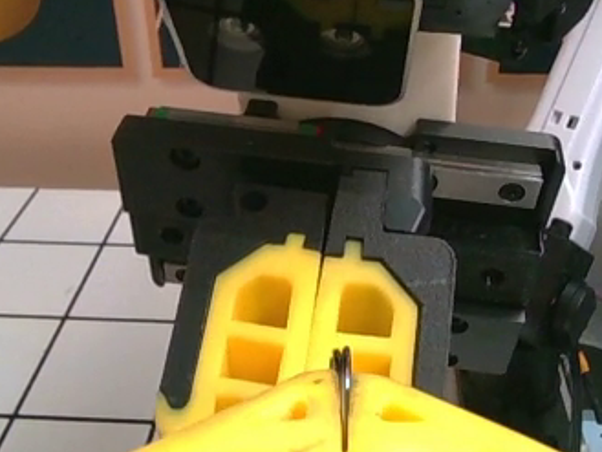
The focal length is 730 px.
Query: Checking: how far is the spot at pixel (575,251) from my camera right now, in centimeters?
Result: Depth: 42.0 cm.
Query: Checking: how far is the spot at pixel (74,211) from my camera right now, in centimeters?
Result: Depth: 73.4 cm.
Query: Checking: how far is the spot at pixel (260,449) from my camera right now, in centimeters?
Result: Depth: 7.5 cm.
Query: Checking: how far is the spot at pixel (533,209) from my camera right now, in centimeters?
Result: Depth: 16.9 cm.
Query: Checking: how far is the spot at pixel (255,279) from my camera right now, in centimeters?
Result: Depth: 14.1 cm.
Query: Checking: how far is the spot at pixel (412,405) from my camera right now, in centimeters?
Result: Depth: 8.3 cm.
